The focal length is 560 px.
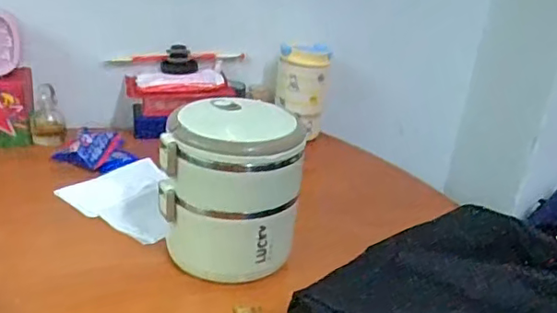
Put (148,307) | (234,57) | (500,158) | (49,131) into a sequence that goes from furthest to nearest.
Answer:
(500,158), (234,57), (49,131), (148,307)

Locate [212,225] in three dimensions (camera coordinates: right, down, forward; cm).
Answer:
(-7.1, 7.4, 60.3)

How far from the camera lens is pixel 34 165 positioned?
0.816 meters

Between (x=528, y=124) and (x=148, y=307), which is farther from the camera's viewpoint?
(x=528, y=124)

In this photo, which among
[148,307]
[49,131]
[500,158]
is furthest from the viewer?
[500,158]

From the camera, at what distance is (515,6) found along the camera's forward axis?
105.3 cm

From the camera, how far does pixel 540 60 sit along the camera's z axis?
1.008 metres

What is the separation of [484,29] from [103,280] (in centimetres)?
87.5

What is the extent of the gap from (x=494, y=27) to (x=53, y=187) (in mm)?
854

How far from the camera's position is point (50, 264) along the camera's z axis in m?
0.628

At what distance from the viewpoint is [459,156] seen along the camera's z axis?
47.43 inches

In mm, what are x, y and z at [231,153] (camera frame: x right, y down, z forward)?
(-48, -3, 577)

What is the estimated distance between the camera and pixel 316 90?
3.090 feet

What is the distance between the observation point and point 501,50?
1083 mm

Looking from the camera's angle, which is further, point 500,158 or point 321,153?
point 500,158

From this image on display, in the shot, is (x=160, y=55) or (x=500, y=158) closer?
(x=160, y=55)

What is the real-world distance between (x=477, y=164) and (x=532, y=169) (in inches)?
5.50

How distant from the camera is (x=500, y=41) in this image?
1082 mm

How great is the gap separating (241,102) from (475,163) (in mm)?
716

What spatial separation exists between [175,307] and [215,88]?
420 mm

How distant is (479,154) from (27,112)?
861 mm

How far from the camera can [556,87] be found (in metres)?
0.994

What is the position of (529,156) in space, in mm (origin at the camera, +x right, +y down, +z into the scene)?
(469, 1, 1047)
